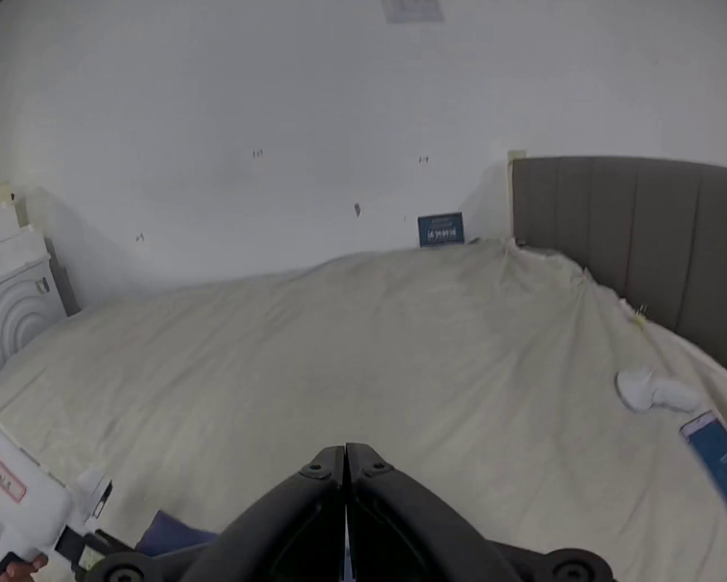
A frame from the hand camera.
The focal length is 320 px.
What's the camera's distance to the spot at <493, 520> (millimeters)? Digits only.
229
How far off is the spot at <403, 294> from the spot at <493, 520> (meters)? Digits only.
0.549
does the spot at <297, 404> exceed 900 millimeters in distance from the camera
Nope.
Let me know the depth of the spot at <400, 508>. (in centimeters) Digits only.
6.3
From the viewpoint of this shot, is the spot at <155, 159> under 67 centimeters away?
Nope.
